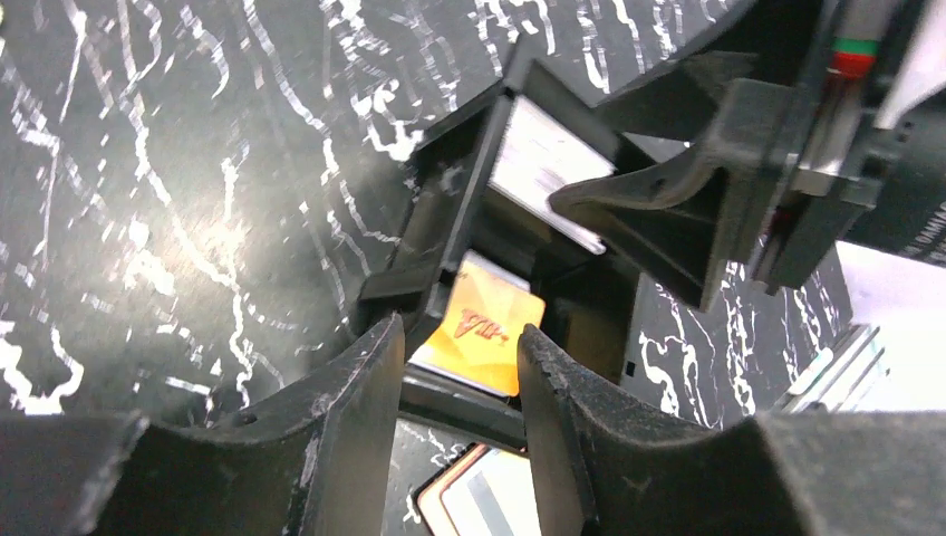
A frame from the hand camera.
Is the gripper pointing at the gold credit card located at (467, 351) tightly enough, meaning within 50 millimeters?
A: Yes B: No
B
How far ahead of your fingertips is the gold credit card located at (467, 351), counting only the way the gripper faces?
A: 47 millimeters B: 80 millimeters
A
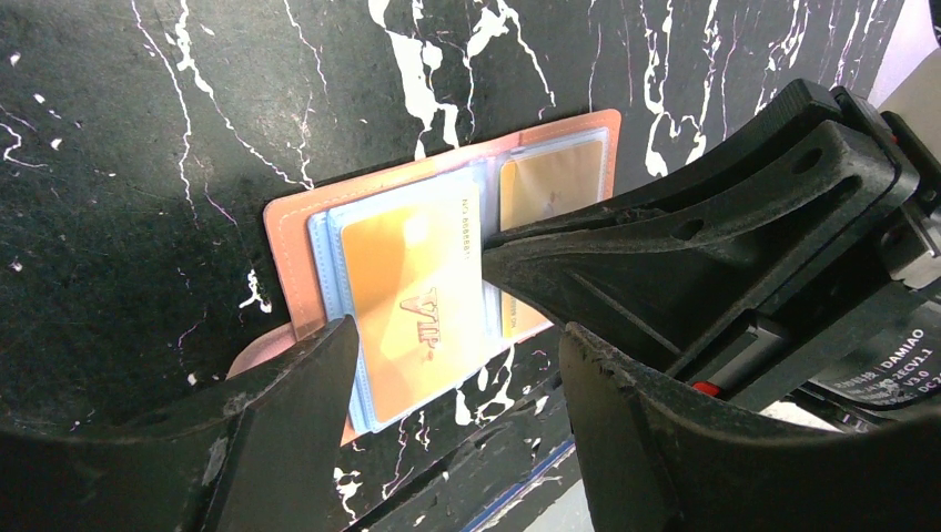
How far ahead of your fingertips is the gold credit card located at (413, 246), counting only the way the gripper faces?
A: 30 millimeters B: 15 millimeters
A
